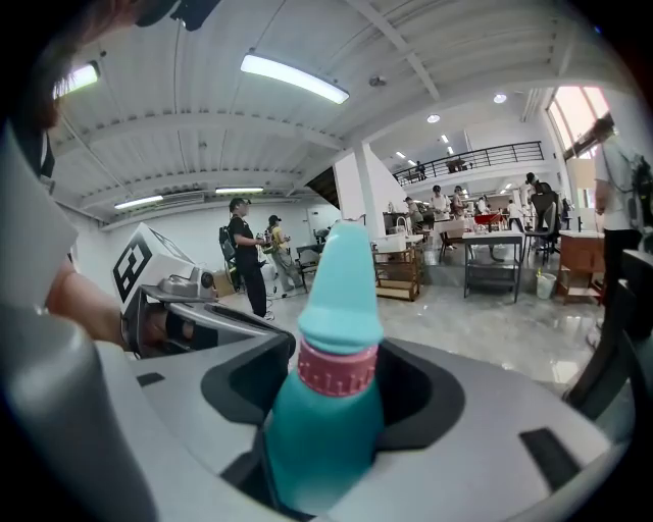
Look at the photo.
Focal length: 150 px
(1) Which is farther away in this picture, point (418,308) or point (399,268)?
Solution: Point (399,268).
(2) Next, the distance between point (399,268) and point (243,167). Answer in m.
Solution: 3.76 metres.
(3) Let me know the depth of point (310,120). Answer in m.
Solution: 1.94 metres.
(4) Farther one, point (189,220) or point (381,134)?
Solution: Point (189,220).
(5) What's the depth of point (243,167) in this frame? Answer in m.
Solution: 2.88 metres.
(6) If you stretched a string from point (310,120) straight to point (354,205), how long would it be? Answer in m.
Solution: 2.04 metres.
